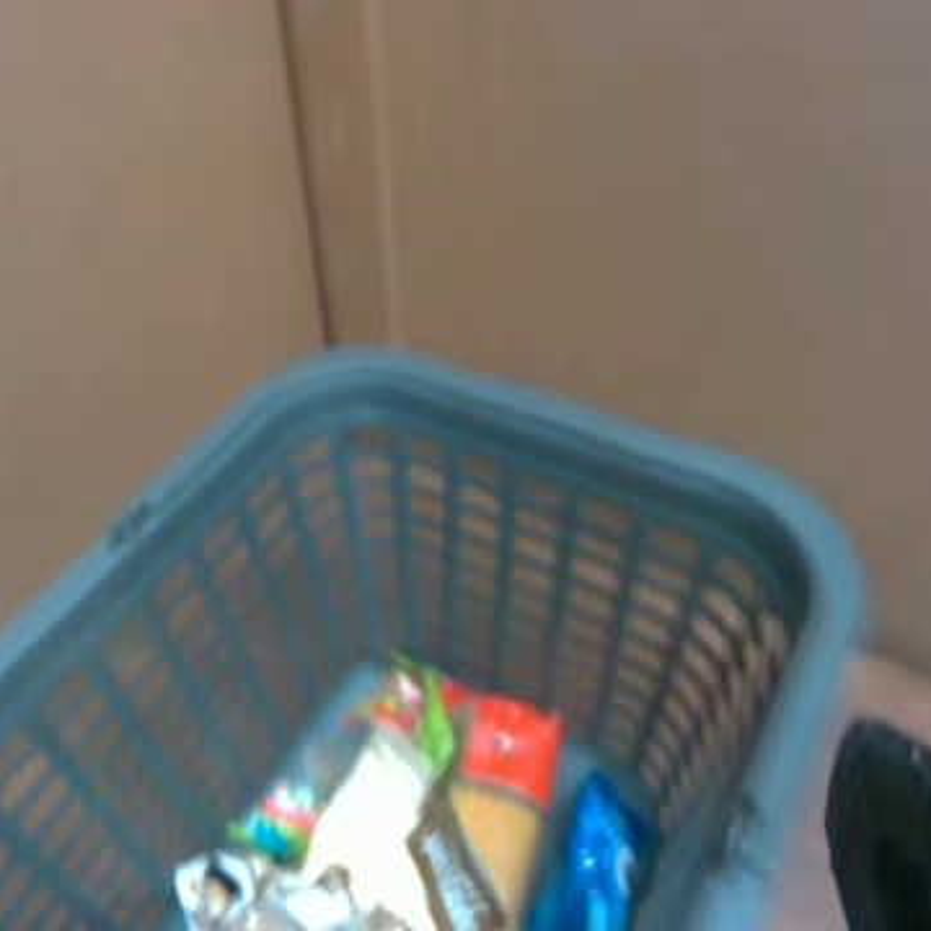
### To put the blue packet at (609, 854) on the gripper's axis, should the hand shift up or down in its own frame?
down

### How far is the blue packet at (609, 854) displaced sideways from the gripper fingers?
131 millimetres right

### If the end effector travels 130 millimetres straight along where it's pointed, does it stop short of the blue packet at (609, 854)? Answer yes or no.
yes

